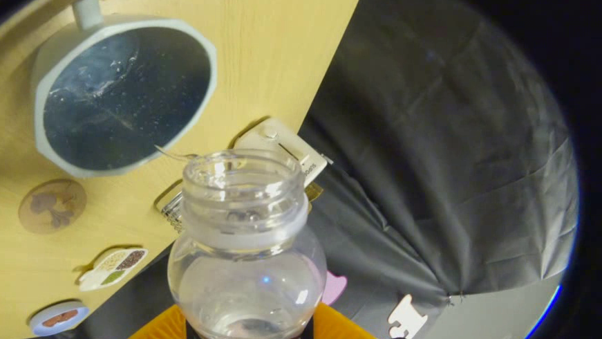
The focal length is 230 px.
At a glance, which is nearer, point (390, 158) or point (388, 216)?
point (390, 158)

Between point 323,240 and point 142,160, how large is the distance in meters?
0.86

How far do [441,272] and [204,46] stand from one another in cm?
137.5

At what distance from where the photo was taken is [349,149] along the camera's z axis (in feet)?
3.03

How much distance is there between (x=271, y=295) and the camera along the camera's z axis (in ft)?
0.23

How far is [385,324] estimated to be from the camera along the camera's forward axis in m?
0.76

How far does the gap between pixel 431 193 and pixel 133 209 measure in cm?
94.1

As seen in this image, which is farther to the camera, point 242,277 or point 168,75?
point 168,75

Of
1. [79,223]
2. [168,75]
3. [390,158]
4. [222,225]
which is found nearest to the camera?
[222,225]

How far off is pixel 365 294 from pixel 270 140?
0.82 meters

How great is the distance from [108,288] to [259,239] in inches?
23.72

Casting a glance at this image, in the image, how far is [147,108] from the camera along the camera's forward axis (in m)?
0.11

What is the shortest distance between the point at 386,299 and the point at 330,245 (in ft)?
1.40

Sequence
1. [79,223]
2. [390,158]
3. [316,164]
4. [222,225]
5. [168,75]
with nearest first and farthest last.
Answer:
[222,225]
[168,75]
[79,223]
[316,164]
[390,158]

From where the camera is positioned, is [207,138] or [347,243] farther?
[347,243]

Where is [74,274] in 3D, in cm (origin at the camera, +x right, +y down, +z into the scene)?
(-37.8, 18.8, 19.5)

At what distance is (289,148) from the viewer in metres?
0.46

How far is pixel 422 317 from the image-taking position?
84.5 centimetres

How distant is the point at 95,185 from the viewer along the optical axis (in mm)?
187

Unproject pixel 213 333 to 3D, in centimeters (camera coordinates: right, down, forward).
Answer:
(-3.2, 7.6, 6.4)

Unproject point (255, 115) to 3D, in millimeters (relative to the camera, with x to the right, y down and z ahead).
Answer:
(-82, -120, 420)

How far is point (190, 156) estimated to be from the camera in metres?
0.34

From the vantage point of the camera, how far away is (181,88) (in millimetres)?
107
